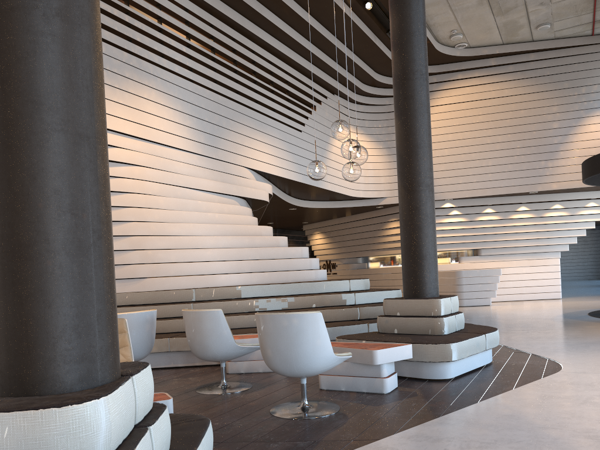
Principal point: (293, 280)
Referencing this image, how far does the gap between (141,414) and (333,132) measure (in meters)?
3.18

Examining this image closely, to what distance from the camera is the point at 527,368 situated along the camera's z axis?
501 centimetres

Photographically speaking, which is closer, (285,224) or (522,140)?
(522,140)

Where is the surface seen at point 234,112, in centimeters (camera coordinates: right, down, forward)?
(-99, -277, 850)

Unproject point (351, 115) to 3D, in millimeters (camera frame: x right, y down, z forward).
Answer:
(1441, -4130, 12871)

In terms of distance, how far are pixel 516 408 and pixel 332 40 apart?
879cm

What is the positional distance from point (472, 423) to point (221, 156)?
238 inches

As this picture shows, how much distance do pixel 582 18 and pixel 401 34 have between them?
8129mm

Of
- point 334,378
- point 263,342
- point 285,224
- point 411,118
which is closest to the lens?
point 263,342

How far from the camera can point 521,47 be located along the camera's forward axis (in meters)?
12.0

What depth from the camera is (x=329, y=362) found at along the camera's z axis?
3694 mm

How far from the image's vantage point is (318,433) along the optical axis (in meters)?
3.32

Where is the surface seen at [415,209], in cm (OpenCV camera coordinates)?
(126, -74, 535)

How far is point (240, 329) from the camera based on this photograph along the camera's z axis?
6.43 meters

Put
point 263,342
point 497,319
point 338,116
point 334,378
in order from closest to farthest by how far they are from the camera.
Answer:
1. point 263,342
2. point 334,378
3. point 497,319
4. point 338,116

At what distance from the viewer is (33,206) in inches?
58.6

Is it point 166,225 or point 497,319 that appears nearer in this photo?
point 166,225

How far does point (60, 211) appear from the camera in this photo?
1.52m

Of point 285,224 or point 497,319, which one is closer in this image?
point 497,319

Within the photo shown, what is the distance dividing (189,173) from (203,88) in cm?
142

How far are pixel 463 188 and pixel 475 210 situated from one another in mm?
834

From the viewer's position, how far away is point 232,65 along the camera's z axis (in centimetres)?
856

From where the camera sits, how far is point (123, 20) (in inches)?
256
